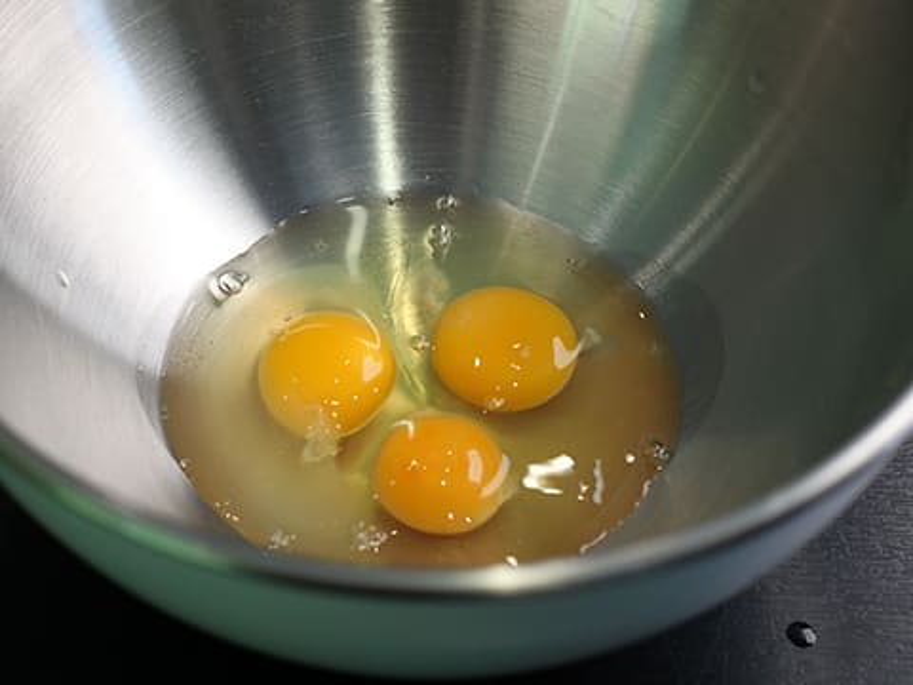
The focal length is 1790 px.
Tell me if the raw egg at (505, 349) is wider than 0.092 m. No
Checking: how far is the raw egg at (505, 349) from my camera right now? Its depth is about 0.491 m.
